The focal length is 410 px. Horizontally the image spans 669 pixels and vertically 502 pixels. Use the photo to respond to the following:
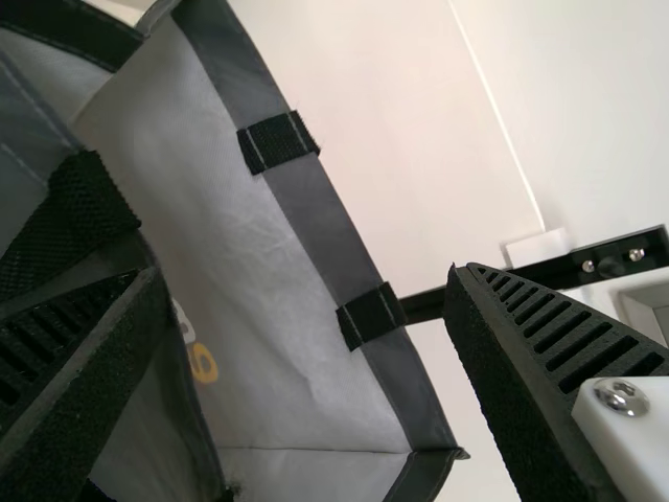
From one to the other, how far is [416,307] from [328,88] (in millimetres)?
360

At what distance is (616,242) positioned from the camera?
1.397 feet

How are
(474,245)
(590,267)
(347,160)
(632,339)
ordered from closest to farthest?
(632,339) < (590,267) < (474,245) < (347,160)

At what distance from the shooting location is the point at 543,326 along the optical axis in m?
0.086

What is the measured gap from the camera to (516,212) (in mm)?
493

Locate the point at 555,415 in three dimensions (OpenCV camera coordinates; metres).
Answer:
(0.035, 0.026, 0.064)

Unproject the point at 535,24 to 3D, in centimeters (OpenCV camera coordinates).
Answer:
(22.8, -25.7, 46.2)

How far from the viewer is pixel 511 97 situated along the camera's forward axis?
49.2 centimetres

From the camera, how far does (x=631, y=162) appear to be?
465mm

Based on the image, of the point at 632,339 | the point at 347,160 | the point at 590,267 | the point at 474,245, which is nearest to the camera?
the point at 632,339

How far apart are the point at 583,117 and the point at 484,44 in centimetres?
14.6

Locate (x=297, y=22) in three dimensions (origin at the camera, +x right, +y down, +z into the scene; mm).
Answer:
(-60, -362, 648)

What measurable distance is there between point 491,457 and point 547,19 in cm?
55.5

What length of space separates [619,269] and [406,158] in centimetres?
28.7

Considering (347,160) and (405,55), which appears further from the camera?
(347,160)

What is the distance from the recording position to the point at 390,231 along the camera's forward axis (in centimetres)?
60.6

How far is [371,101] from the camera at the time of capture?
590mm

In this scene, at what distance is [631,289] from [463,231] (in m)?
0.255

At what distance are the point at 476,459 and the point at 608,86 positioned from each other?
0.505 metres

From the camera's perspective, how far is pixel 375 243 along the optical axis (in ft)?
2.050

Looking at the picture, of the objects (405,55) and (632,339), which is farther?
(405,55)

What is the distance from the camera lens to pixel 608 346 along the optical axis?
7.4 cm

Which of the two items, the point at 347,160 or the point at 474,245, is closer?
the point at 474,245
